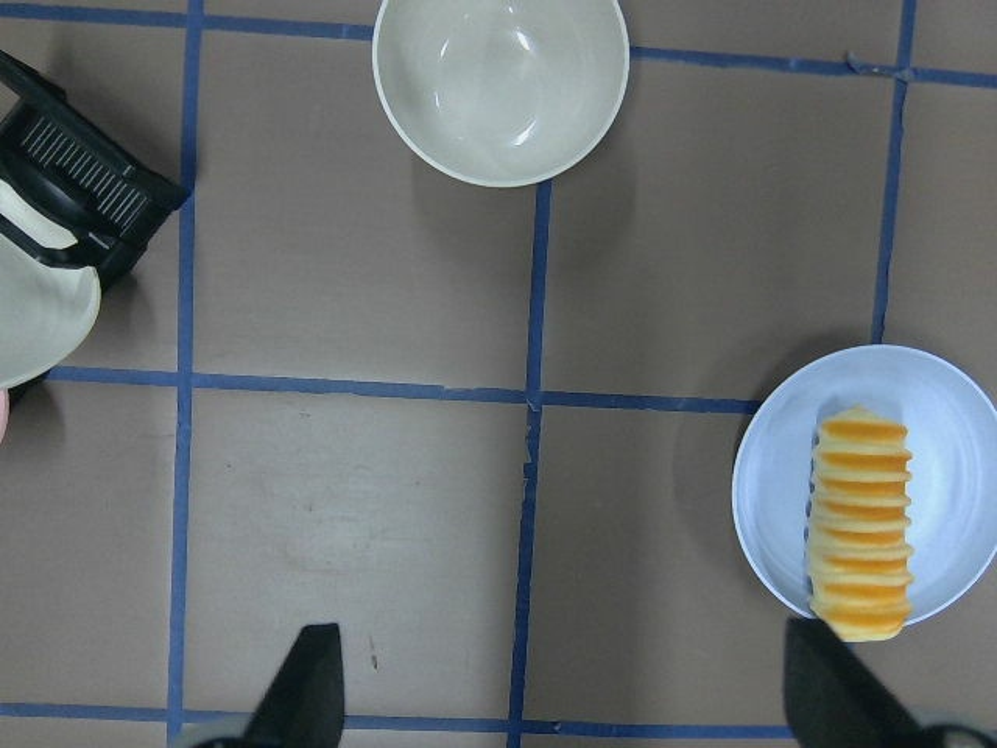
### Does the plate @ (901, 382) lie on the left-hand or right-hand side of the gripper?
right

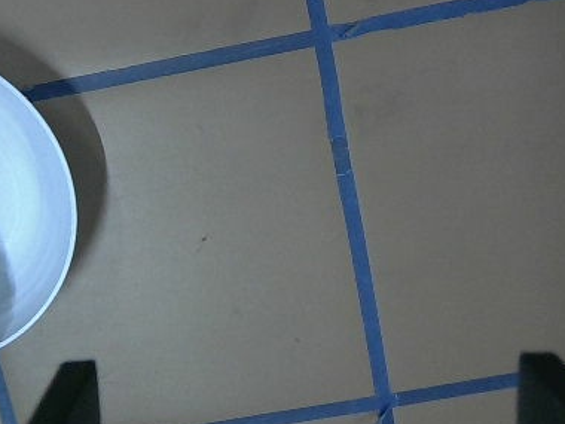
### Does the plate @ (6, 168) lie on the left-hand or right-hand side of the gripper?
left

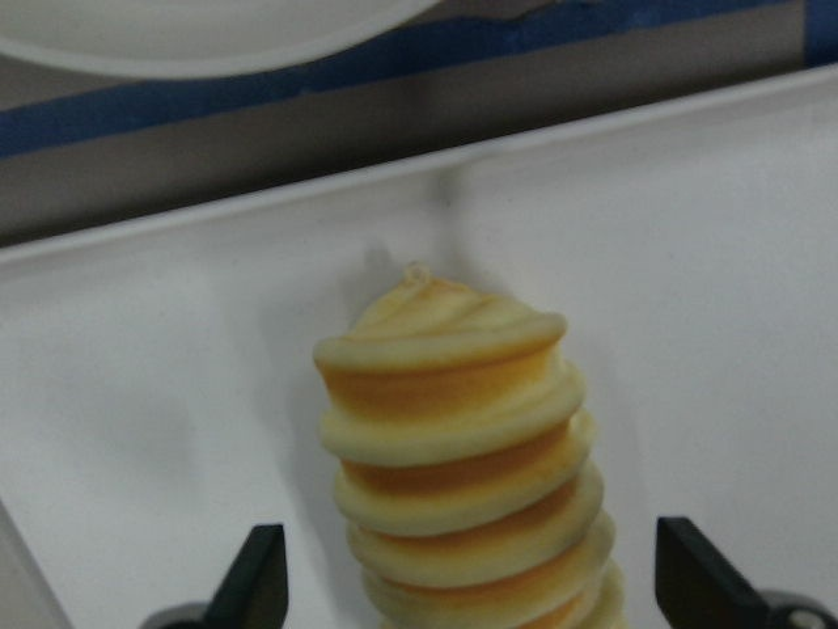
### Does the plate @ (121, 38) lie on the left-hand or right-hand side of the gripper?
left

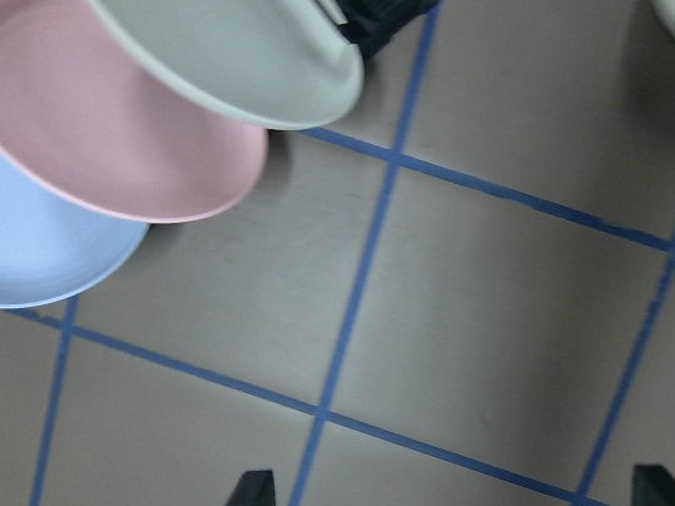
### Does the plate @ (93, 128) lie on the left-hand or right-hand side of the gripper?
left

